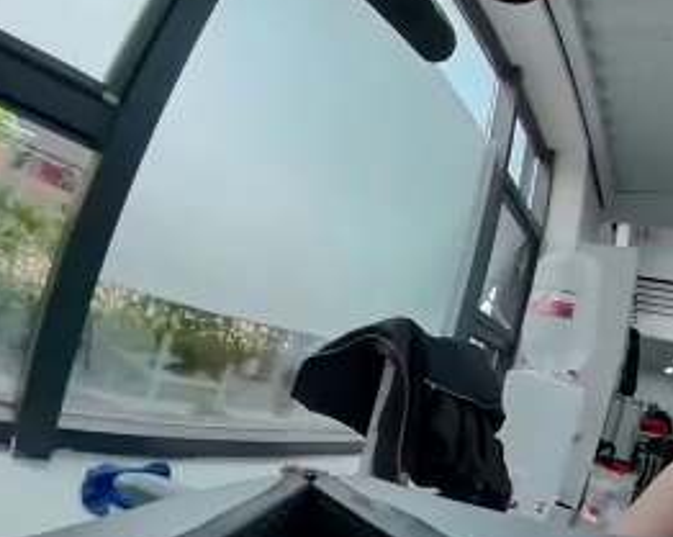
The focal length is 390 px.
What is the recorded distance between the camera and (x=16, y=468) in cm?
50.2

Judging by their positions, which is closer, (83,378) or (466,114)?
(83,378)

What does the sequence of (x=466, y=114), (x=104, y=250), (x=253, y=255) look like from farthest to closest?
(x=466, y=114), (x=253, y=255), (x=104, y=250)

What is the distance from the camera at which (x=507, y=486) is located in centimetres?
82.8

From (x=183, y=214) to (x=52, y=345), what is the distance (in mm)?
414

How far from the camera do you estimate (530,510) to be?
1147mm

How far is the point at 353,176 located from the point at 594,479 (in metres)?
2.25

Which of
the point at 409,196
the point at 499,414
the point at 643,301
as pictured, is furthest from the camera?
the point at 643,301

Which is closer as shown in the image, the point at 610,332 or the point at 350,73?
the point at 350,73

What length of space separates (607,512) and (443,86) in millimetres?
2541

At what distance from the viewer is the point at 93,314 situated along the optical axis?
72.9cm

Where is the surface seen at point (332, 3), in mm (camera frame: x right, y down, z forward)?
(-5, -882, 1156)

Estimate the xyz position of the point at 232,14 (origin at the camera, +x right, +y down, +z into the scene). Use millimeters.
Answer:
(-265, -670, 896)

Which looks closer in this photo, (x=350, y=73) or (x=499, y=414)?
(x=499, y=414)

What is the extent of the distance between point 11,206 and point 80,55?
13.07 inches

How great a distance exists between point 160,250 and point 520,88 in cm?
241.0

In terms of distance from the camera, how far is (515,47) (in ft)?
6.89

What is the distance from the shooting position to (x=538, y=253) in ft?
9.22

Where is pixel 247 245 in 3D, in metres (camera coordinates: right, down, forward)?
(-0.237, -0.063, 1.022)

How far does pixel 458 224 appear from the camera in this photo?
1931mm

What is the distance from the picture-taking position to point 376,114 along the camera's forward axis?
1.37 metres

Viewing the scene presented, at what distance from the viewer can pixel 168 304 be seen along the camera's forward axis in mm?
866

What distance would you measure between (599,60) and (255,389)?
299.8cm
